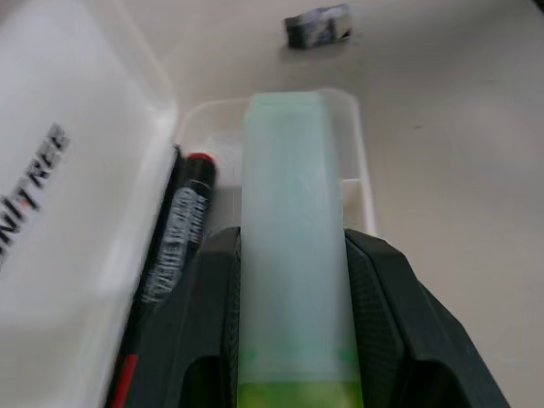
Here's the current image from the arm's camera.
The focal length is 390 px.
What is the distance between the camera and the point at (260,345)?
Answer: 0.077 metres
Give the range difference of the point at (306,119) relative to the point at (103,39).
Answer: -0.046 metres
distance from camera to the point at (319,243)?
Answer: 0.089 metres
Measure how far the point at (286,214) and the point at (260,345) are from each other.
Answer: 0.032 metres
